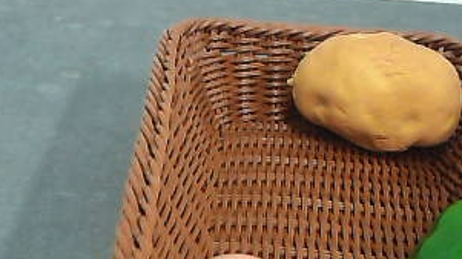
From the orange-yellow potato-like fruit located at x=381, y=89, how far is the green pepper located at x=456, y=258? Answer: 12.1cm
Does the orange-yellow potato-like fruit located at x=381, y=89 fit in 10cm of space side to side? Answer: yes
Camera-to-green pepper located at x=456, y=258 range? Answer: 28.0cm
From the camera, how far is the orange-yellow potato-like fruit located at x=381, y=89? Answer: 36.9cm
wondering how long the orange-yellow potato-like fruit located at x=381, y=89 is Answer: 9.0cm
